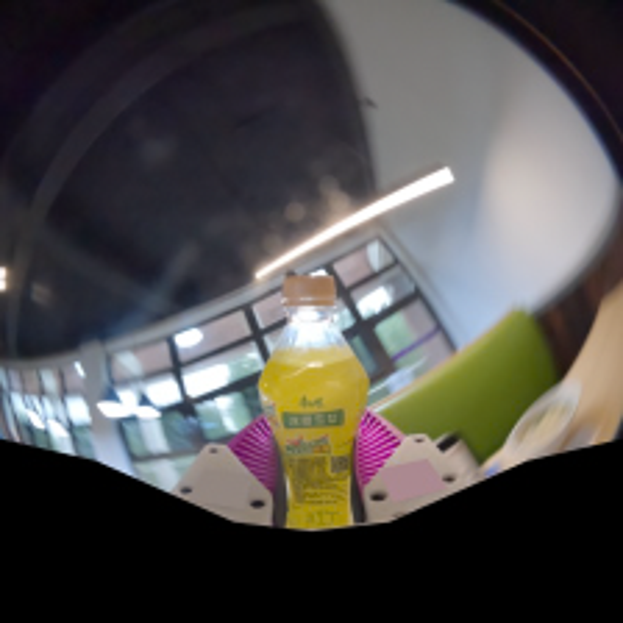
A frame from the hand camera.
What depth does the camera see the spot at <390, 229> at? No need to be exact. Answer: 3.1 meters.
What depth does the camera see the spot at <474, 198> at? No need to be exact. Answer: 1.3 meters.
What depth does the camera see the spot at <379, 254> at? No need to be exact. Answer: 3.6 meters.
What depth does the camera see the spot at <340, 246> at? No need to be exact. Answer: 3.6 meters.
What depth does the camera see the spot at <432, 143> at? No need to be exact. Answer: 1.3 meters.
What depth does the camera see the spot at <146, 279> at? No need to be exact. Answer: 2.5 meters.
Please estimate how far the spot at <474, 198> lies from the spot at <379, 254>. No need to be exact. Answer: 2.4 meters.
